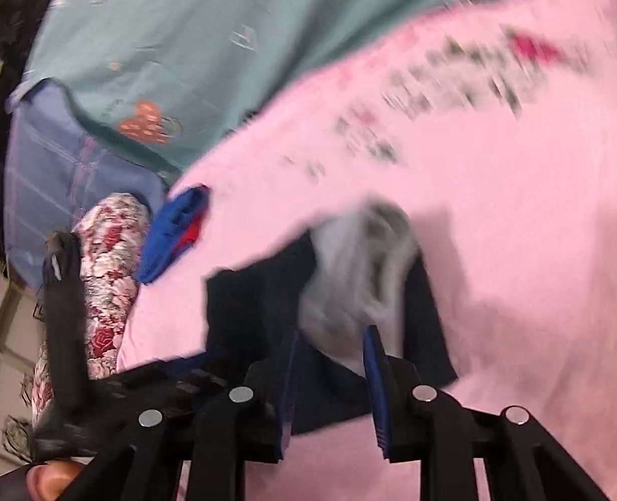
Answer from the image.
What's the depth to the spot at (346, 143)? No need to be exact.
Roughly 39 cm

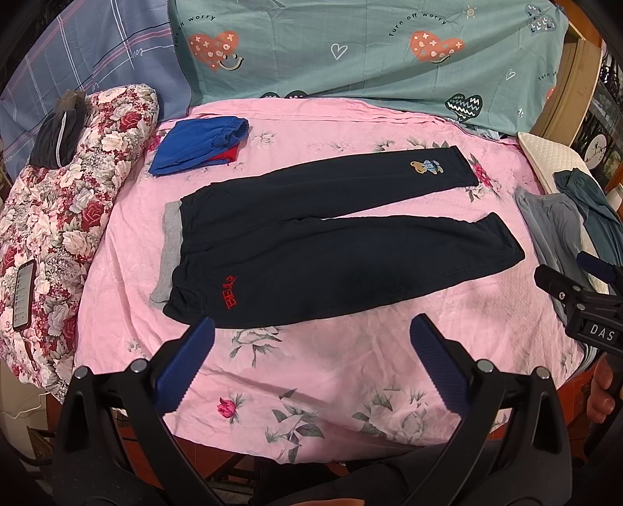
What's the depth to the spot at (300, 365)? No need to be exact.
Roughly 27 cm

